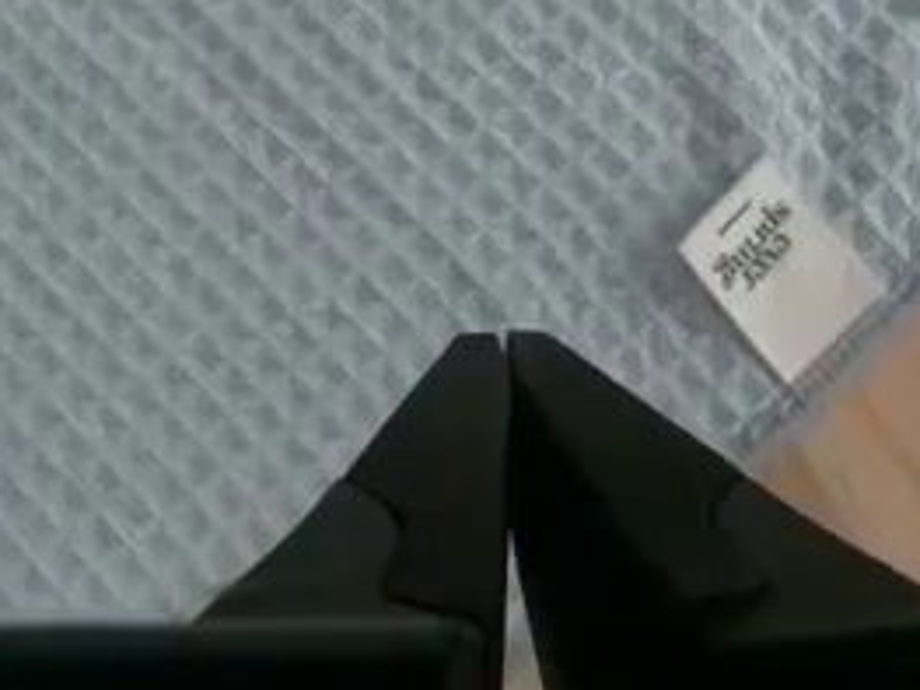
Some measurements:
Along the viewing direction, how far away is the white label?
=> Around 200mm.
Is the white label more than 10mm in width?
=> yes
